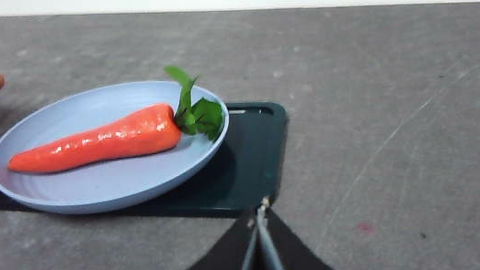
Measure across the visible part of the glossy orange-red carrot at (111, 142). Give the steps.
Actual span: about 12.5 cm
Endpoints: (25, 172), (174, 122)
Apparent span = sqrt((174 - 25)^2 + (172 - 122)^2) = 157 px
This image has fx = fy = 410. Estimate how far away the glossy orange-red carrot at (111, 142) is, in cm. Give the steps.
Distance = focal length * actual span / apparent span = 410 * 12.5 / 157 = 32.6 cm
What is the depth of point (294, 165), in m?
0.348
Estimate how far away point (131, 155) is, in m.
0.352
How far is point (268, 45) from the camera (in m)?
0.587
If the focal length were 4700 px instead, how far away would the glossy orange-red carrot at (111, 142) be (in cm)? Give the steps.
Distance = focal length * actual span / apparent span = 4700 * 12.5 / 157 = 374.2 cm
